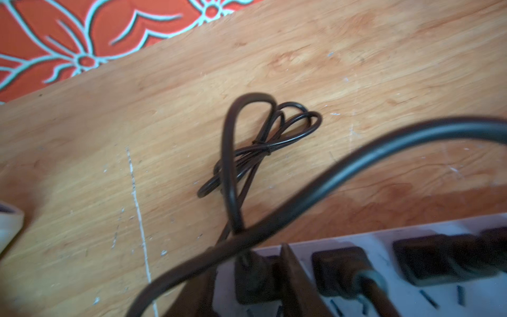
Prompt: Please report the distance between the fingertips and the white power strip.
Response: 7.7 centimeters

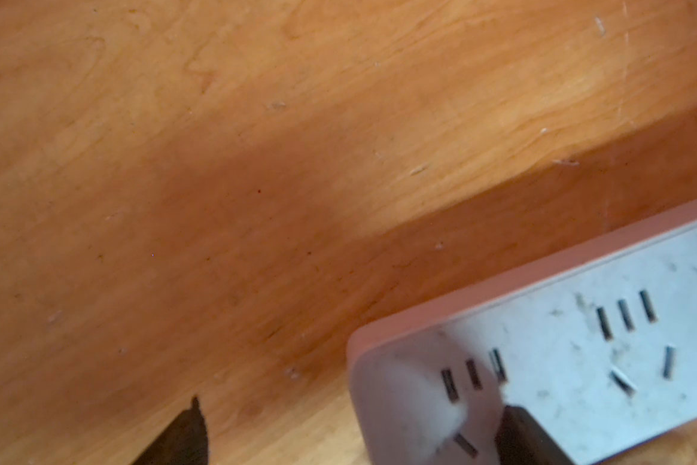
Prompt: Please report the distance between the fingertips and the white power strip.
Response: 7.1 centimeters

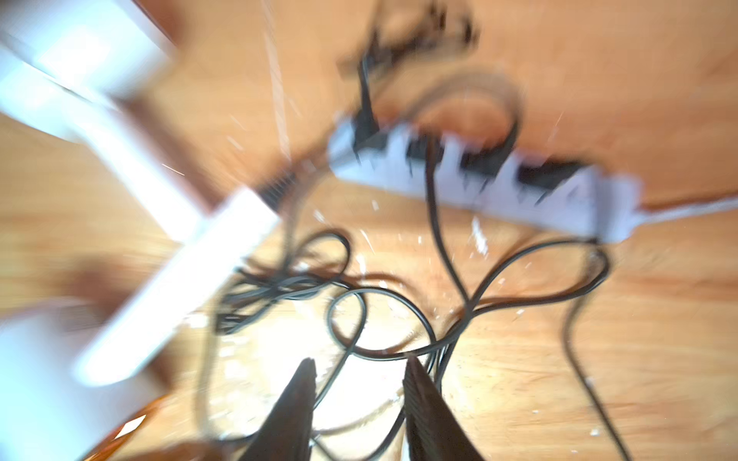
Prompt: Please report the distance between the fingertips and the power strip.
Response: 20.0 centimeters

